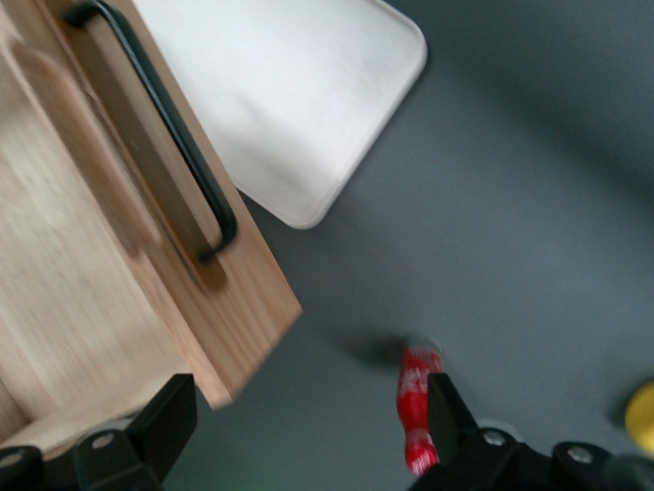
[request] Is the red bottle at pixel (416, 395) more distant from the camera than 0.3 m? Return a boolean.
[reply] True
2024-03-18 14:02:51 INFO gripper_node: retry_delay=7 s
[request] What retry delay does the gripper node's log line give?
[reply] The log line gives a retry delay of 7 s.
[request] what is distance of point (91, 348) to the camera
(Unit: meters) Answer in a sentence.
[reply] Relative to the camera, point (91, 348) sits at a depth of 0.341 m.
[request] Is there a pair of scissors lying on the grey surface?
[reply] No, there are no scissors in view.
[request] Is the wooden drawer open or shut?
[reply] The wooden drawer is open.
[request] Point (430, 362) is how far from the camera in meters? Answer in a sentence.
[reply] The distance from the camera to point (430, 362) comes out to 0.453 m.
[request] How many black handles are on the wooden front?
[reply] Just one.
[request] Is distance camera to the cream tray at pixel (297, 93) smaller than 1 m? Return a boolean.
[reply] True
